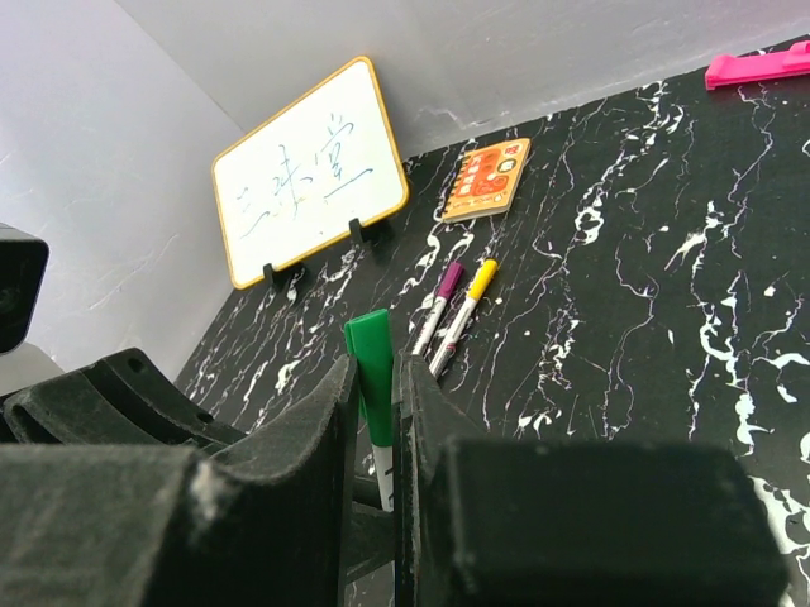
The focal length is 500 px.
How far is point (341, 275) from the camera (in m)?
0.606
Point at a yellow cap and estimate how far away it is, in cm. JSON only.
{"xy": [487, 271], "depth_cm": 43.7}
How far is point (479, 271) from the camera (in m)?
0.460
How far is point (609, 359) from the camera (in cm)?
32.7
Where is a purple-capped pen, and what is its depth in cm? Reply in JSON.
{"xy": [453, 272], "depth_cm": 46.4}
